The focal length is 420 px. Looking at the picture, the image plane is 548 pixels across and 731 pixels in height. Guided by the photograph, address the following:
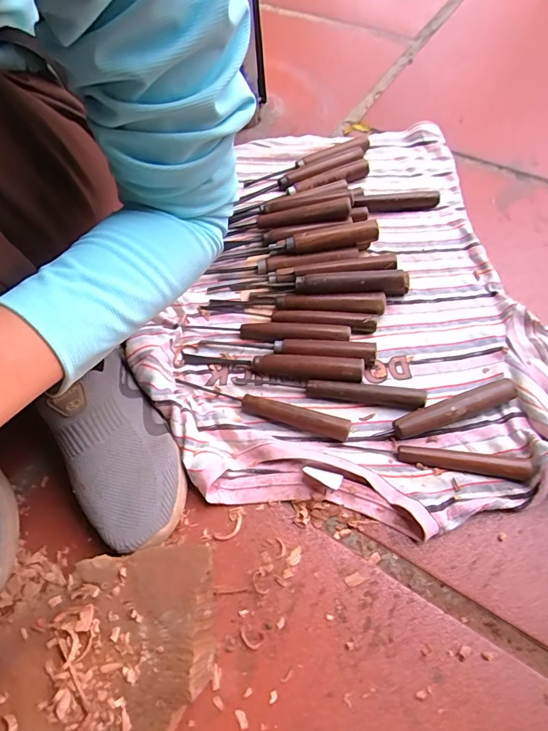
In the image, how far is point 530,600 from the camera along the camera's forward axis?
0.323 metres

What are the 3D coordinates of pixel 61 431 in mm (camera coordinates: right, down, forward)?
(-166, 51, 327)

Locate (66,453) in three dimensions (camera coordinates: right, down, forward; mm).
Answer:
(-163, 69, 329)

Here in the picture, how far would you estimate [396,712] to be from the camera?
0.945ft

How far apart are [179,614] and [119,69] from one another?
11.62 inches

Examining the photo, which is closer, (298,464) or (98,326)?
(98,326)

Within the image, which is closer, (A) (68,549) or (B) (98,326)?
(B) (98,326)

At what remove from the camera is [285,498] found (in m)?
0.359

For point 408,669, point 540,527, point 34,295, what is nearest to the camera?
point 34,295

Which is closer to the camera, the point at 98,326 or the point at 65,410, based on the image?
the point at 98,326

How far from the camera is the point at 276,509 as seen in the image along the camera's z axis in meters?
0.356

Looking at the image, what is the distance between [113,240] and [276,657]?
306 mm

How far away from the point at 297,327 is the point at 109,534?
9.90 inches

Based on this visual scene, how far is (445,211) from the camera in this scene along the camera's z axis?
52.8 centimetres

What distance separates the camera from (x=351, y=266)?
17.63 inches

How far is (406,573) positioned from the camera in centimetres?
33.2

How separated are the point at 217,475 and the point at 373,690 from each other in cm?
18.8

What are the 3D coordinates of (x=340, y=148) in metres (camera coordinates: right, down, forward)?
(0.093, -0.304, 0.588)

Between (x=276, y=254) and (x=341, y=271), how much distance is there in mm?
90

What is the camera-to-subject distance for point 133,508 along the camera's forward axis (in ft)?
1.059

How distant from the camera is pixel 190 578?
0.268 metres

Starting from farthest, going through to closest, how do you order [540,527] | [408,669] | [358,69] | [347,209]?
[358,69]
[347,209]
[540,527]
[408,669]

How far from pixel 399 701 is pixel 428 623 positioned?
0.054m
